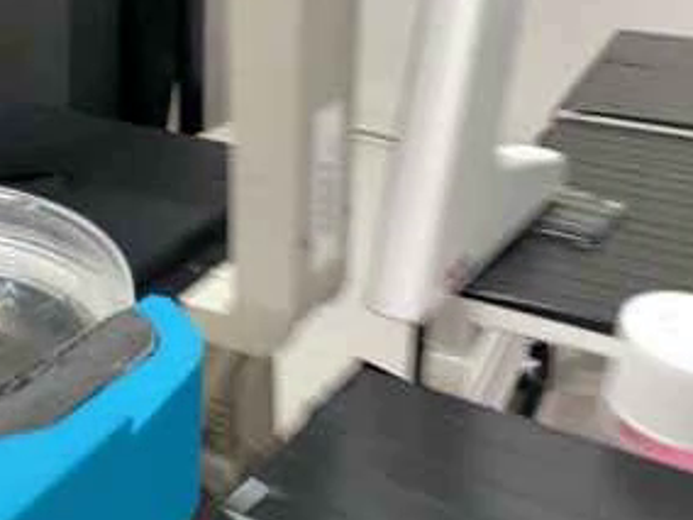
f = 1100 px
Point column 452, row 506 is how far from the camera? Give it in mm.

It's about 258 mm away.

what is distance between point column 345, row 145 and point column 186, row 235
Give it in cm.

Looks like 6.2 cm.

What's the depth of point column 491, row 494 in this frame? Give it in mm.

Estimated at 263 mm.

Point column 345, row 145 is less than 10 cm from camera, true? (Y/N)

N

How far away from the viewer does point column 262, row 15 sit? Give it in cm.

The depth is 27.9 cm.

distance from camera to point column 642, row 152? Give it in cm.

The depth is 52.3 cm.

